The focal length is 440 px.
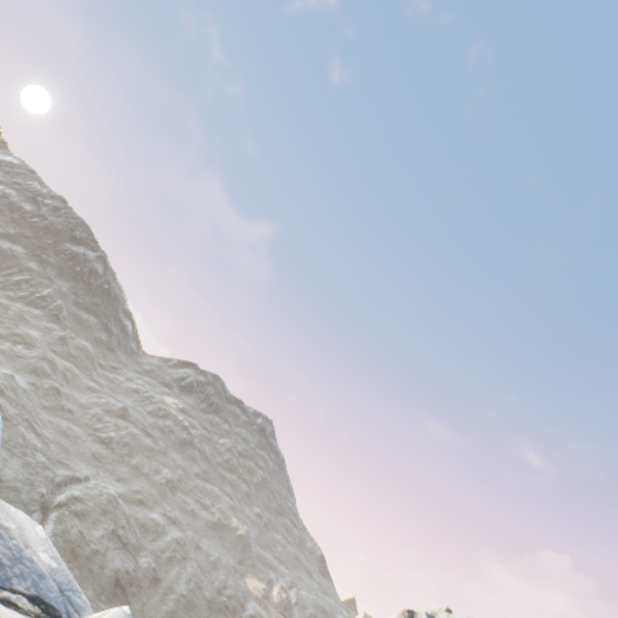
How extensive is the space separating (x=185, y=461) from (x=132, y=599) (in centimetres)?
3942

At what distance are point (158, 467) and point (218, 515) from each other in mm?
11483

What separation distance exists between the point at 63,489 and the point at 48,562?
24612 mm

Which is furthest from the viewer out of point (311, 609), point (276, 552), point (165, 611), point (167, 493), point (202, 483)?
point (276, 552)

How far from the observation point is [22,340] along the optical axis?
53.6 m

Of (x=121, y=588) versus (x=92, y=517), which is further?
(x=92, y=517)

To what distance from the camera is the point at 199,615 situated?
118ft

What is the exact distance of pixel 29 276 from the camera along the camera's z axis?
71.8m

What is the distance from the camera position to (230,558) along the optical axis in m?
54.0

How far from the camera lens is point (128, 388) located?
7488cm

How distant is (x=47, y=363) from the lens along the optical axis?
175 feet

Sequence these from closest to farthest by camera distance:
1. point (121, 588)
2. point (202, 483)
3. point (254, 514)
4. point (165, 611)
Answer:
1. point (121, 588)
2. point (165, 611)
3. point (202, 483)
4. point (254, 514)

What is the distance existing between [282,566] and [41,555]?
63367 mm

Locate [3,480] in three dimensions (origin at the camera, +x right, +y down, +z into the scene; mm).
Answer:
(-20100, 11227, 27128)

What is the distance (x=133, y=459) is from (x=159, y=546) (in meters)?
15.7

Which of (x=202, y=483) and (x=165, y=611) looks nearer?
(x=165, y=611)

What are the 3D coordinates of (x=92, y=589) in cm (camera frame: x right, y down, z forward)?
(-1406, 1807, 2734)

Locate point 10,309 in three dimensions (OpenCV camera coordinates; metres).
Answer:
(-43.33, 0.05, 59.44)

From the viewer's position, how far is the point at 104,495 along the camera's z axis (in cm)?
3761

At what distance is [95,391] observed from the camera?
63.2 metres

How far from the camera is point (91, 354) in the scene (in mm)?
72817

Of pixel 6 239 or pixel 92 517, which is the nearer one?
pixel 92 517

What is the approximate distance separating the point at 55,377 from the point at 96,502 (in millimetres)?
23804
